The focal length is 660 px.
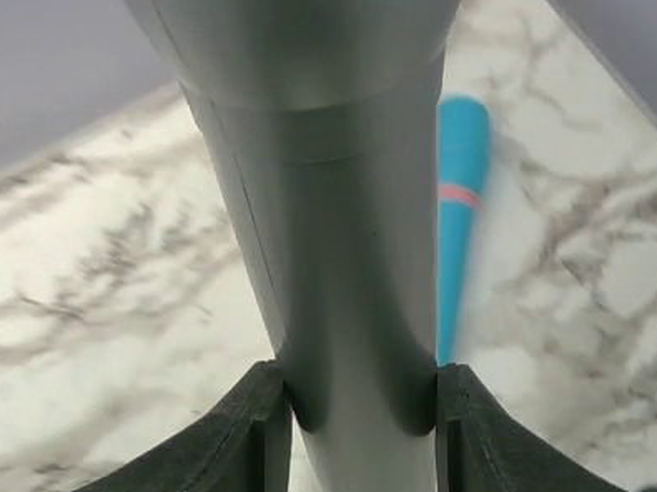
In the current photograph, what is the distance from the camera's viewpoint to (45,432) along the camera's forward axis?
39.1 centimetres

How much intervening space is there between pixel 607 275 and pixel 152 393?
28.0 centimetres

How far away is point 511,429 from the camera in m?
0.097

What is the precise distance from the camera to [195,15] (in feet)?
0.239

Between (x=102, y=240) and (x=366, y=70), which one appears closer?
(x=366, y=70)

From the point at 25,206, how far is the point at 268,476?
0.401 metres

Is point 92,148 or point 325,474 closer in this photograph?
point 325,474

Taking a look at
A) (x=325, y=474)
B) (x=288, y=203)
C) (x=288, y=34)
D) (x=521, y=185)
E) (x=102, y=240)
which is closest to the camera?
(x=288, y=34)

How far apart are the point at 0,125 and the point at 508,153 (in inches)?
13.03

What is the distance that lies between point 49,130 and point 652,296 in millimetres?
409

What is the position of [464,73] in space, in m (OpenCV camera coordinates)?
(0.094, -0.117, 0.449)

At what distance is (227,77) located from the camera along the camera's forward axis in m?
0.079

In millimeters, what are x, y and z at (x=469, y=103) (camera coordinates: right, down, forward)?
(85, -85, 390)

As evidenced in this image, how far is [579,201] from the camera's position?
0.399 meters

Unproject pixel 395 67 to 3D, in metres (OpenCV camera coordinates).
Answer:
(0.008, -0.022, 0.080)

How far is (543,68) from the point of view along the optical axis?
0.442m

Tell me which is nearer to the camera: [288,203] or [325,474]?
[288,203]

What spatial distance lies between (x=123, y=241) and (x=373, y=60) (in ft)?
1.255

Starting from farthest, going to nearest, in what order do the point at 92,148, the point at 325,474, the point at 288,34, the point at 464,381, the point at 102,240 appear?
the point at 92,148 → the point at 102,240 → the point at 325,474 → the point at 464,381 → the point at 288,34

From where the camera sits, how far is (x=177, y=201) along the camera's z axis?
44.1cm

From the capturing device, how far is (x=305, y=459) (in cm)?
36.2

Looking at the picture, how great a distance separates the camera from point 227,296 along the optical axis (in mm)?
408

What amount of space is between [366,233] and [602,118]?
1.230 feet
